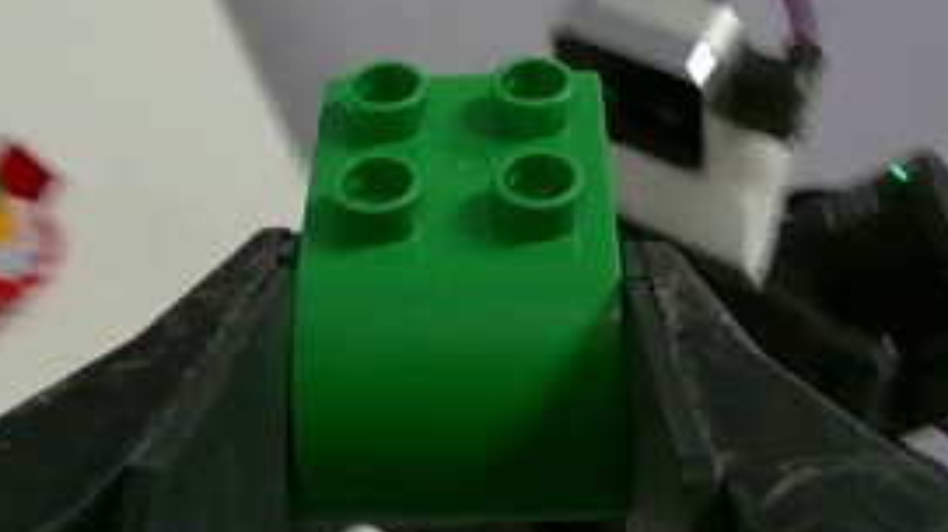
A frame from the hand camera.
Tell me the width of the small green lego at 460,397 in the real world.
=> I'd say 31 mm.
